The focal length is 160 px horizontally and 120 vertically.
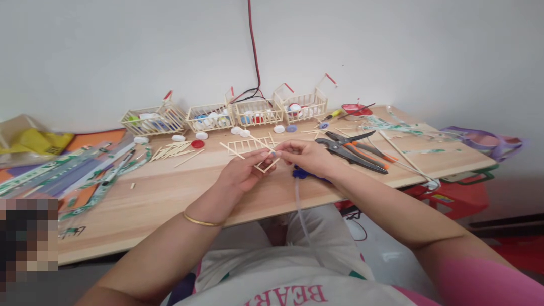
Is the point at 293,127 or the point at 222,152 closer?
the point at 222,152

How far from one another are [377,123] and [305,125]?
245 mm

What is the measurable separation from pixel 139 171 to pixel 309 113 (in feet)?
1.58

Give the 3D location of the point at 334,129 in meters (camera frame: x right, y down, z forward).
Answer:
(0.199, -0.101, 0.510)

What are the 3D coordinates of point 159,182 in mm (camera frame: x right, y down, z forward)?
(-248, 84, 354)

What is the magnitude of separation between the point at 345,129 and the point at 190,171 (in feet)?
1.56

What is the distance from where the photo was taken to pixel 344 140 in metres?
0.44

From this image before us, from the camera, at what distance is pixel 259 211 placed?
0.32m

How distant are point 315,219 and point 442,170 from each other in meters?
0.37

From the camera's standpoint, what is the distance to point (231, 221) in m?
0.30

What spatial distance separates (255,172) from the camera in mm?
331

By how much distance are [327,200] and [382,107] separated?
541 millimetres

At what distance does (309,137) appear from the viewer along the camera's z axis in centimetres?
47.9

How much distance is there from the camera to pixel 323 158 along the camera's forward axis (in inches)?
11.05

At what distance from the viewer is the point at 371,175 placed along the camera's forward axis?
0.39 metres

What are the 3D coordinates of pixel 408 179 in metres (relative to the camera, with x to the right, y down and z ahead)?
(0.321, 0.082, 0.388)

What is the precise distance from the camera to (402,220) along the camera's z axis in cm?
25.7

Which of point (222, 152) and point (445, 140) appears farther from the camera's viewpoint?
point (445, 140)

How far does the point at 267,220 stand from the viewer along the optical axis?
992 millimetres

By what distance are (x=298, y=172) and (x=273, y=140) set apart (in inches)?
6.11
